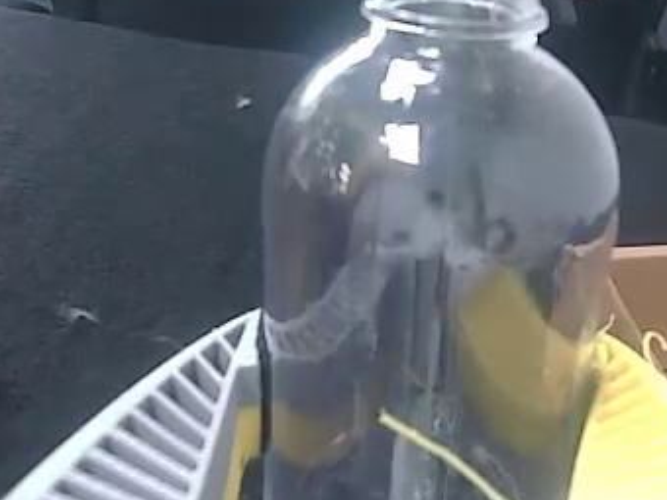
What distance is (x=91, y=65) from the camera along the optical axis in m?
0.429

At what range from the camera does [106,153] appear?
37.2 centimetres

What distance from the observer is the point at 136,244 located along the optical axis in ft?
1.079

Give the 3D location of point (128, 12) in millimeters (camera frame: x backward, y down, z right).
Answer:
(-685, -183, -158)

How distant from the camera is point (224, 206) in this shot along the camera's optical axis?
1.151ft

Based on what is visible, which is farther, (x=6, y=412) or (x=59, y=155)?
(x=59, y=155)

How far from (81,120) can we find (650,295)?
0.810ft

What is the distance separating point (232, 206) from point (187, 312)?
6.2 centimetres

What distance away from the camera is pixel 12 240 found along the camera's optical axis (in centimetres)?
32.4

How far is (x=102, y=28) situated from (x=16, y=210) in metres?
0.158

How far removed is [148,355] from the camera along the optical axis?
28.6 cm

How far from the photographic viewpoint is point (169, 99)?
0.410m

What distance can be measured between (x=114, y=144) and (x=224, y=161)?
0.047 m

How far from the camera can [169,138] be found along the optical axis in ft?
1.261

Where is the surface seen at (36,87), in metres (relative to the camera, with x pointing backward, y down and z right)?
(-0.407, -0.074, -0.134)

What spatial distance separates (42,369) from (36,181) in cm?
10.0

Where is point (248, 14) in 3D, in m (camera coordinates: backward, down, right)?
(-0.663, -0.177, -0.064)

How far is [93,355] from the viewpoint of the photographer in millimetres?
285

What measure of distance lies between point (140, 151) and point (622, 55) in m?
1.682
